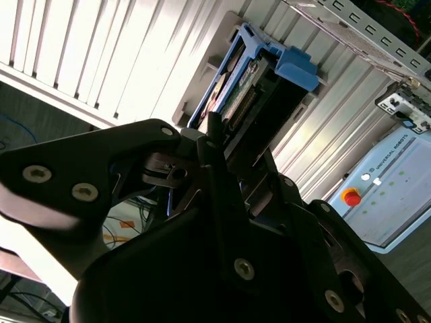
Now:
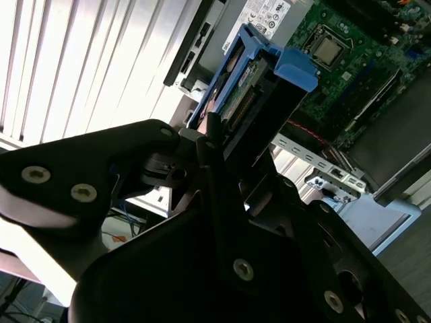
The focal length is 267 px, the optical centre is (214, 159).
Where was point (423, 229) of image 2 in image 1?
out of view
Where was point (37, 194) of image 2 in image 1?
on the gripper
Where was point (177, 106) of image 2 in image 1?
[217, 29]
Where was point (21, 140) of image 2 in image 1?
[34, 77]
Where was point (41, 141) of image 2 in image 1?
[57, 78]
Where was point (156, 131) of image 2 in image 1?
on the gripper
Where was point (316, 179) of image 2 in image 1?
[392, 97]
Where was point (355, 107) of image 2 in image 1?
out of view
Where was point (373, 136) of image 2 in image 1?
out of view
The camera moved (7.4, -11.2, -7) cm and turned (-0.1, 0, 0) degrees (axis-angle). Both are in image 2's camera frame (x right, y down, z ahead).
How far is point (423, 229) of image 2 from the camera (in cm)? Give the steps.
Same point in image 1: out of view, so can't triangulate
Depth ≈ 181.0 cm
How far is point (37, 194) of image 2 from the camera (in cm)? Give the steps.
Same point in image 1: it moves with the camera, so can't triangulate
Depth ≈ 6.4 cm
